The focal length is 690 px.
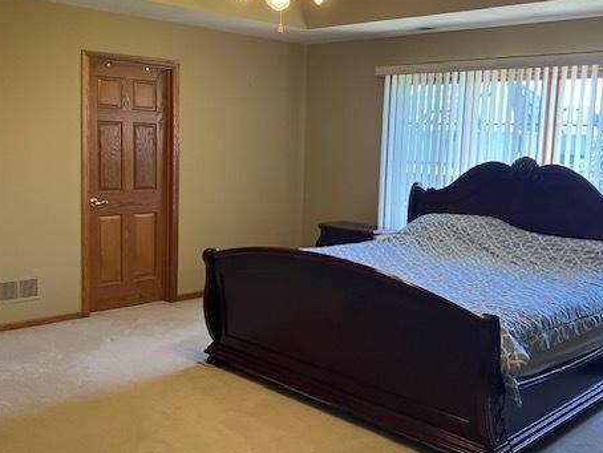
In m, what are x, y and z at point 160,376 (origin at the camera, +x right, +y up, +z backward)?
(-0.86, -0.91, -4.17)

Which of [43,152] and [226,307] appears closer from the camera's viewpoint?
[226,307]

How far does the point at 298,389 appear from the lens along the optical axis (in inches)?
151

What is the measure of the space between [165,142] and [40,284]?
1.55 meters

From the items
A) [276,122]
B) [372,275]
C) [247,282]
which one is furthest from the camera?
[276,122]

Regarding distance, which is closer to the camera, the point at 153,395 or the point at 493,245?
the point at 153,395

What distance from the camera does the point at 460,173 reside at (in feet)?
18.1

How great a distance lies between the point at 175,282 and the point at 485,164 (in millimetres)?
2782

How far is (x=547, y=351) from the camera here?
3246mm

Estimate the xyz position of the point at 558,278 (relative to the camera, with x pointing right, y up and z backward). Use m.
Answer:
(1.50, -0.30, -4.00)

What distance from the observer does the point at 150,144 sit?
575 cm

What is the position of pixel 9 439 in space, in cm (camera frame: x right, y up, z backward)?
(-138, -101, -328)

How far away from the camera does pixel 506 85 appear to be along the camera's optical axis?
204 inches

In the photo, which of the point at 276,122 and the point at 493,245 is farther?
the point at 276,122

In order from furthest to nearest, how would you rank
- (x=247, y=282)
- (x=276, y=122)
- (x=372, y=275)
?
(x=276, y=122) > (x=247, y=282) > (x=372, y=275)

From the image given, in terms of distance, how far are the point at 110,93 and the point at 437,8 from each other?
2.59 metres

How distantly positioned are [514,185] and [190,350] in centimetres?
257

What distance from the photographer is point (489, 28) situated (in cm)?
530

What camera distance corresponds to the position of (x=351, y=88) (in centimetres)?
635

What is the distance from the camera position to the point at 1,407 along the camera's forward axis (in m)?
3.65

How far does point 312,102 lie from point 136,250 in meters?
2.28

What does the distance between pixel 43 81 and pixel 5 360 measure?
1.99m

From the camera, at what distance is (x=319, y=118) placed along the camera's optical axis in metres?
6.69
